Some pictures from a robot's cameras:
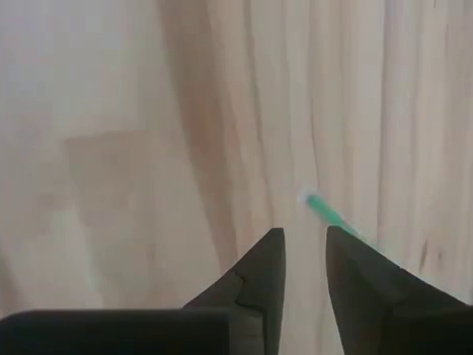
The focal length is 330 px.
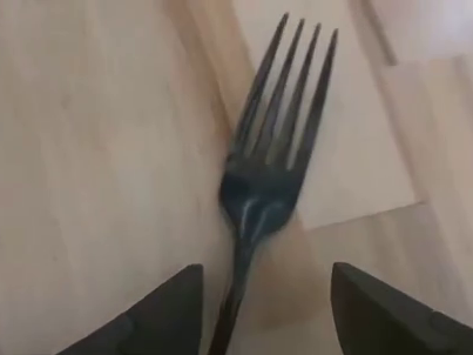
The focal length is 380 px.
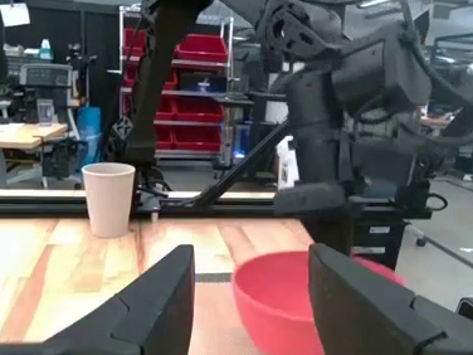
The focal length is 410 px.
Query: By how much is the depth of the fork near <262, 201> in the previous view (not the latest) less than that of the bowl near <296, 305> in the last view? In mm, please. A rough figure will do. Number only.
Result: 302
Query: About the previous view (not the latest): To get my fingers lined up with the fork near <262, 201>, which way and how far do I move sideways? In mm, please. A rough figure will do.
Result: left 3
